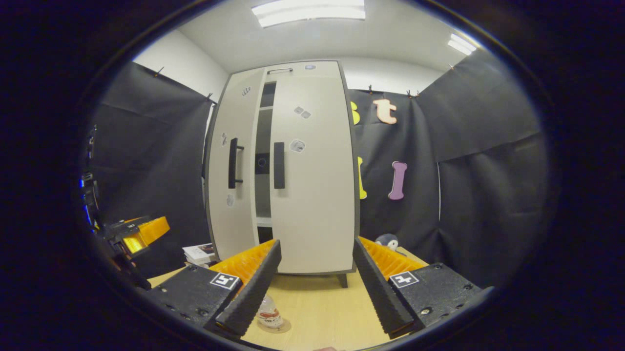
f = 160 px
[INFO] distance camera to the spot at pixel (352, 123): 47.4 cm.
[INFO] distance camera to the spot at pixel (290, 165): 45.9 cm.
[INFO] distance camera to the spot at pixel (404, 96): 101.0 cm.
